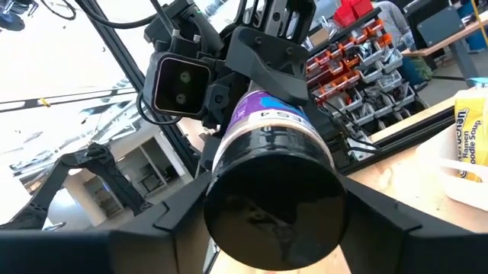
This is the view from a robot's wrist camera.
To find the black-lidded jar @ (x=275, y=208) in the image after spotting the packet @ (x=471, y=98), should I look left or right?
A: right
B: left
B
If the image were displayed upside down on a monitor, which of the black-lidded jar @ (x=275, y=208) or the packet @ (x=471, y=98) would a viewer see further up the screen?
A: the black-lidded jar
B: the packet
A
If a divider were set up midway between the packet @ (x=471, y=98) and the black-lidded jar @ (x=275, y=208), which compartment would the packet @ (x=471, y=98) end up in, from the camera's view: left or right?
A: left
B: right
B
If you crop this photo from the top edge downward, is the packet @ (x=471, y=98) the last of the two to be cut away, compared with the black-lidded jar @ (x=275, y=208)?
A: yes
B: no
B
